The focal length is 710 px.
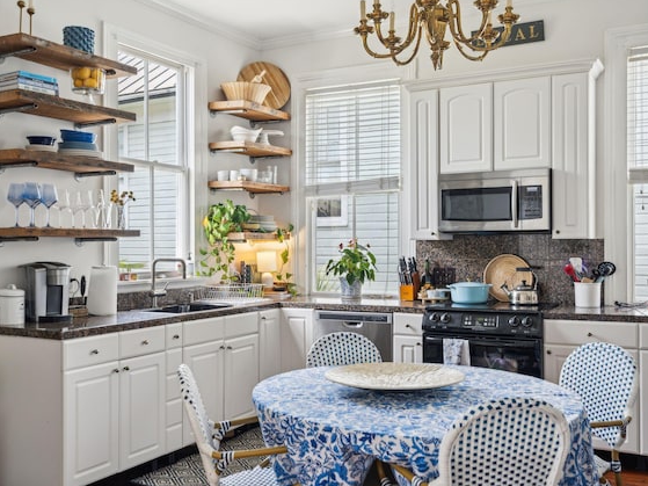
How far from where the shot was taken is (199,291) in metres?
5.21

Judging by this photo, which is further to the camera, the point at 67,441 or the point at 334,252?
the point at 334,252

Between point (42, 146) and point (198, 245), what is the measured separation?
170 centimetres

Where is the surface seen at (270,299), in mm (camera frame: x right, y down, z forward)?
(-393, 418, 5193)

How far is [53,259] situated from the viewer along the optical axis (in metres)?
4.06

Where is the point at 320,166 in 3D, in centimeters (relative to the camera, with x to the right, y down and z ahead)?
(-3, -63, 582)

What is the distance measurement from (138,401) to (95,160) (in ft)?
4.51

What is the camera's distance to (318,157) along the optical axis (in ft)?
19.1

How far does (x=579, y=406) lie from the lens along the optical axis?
8.00 ft

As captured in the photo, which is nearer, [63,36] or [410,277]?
[63,36]

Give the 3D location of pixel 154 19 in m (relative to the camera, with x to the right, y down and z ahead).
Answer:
(-1.18, -1.56, 4.90)

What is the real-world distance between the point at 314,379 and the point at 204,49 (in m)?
3.31

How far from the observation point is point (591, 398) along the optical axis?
10.1 ft

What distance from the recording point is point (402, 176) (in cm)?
547

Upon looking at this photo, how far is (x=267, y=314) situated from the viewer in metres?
5.00

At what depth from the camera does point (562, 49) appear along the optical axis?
16.0ft

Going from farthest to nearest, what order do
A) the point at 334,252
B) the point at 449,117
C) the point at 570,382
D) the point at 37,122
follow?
1. the point at 334,252
2. the point at 449,117
3. the point at 37,122
4. the point at 570,382

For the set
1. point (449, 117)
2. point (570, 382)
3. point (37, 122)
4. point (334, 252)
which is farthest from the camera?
point (334, 252)

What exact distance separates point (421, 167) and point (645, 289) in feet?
5.50

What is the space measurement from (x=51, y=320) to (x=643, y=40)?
4025 millimetres

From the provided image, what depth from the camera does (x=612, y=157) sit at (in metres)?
4.69

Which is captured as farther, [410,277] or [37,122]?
[410,277]

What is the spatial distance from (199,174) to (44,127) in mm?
1444
